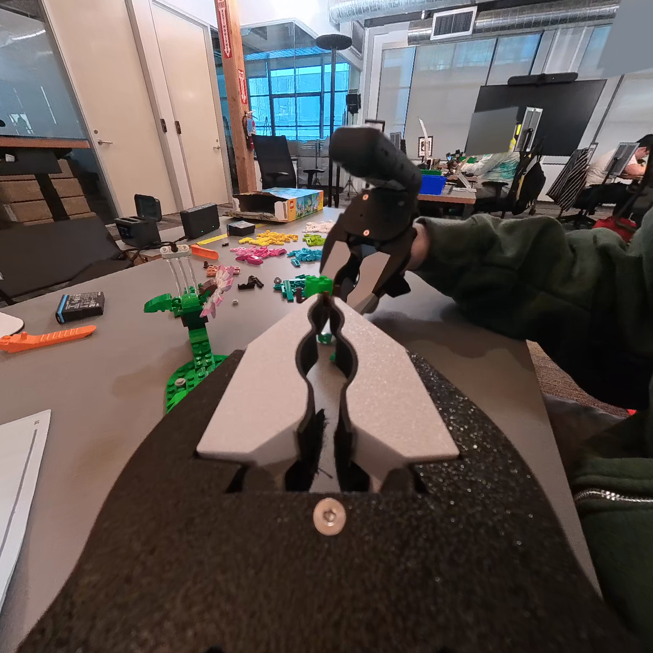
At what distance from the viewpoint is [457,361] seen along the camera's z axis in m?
0.268

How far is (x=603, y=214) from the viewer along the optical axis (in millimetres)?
3720

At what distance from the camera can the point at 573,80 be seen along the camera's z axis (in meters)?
3.868

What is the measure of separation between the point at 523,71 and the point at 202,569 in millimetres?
7271

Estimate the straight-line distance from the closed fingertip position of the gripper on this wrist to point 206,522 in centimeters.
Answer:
11.7

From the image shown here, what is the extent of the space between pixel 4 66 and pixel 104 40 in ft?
3.538

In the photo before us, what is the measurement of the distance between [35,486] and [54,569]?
2.20 inches

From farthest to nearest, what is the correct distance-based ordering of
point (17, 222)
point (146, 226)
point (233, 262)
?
point (17, 222)
point (146, 226)
point (233, 262)

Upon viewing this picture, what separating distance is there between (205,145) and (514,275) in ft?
18.161

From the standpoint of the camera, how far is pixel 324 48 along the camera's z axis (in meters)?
3.035

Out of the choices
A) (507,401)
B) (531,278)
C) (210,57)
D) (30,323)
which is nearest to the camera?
(507,401)

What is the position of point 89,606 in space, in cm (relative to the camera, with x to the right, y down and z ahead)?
(-3.6, 4.2, 4.1)

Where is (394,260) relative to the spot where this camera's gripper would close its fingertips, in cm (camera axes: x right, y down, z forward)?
(6.4, -4.8, 10.8)

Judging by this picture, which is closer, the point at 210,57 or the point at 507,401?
the point at 507,401

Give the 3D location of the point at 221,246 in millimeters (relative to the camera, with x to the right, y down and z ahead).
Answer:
(-221, -167, 574)

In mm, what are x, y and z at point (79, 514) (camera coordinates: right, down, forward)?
(-133, 101, 148)

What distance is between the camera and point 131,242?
55.2cm

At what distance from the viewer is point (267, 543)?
4.6cm

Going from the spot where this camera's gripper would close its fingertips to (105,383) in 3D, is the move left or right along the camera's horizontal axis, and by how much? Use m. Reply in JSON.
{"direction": "left", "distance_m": 0.187}

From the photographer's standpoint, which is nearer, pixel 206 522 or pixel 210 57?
pixel 206 522

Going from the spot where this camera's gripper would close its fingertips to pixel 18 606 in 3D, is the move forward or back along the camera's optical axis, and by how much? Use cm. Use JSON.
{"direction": "back", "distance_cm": 3.5}

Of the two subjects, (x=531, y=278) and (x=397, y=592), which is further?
(x=531, y=278)

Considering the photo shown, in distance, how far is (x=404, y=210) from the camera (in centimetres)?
26.2

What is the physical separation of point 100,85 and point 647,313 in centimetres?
487.7

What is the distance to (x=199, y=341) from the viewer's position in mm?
258

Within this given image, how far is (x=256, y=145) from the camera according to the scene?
252.9cm

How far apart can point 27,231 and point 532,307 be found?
70.8 cm
